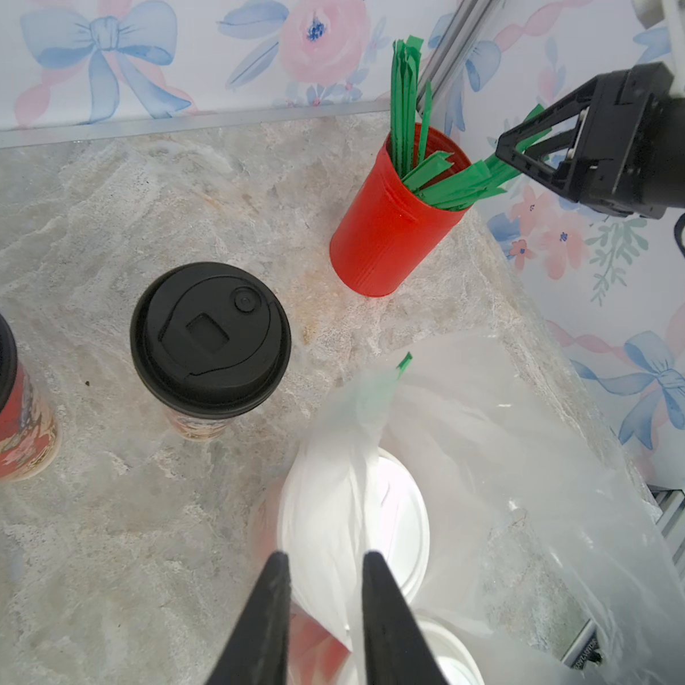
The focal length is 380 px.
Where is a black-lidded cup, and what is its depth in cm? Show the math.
Pixel: (209, 322)
Endpoints: (164, 274), (255, 406)
Span in pixels = √((255 − 164)² + (406 − 274)²) = 160 px
Real span ≈ 8.4 cm
Depth = focal length × real span ÷ span in pixels = 380 × 8.4 ÷ 160 = 19.9 cm
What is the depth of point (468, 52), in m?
0.616
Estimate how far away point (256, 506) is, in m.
0.352
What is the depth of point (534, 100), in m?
0.562
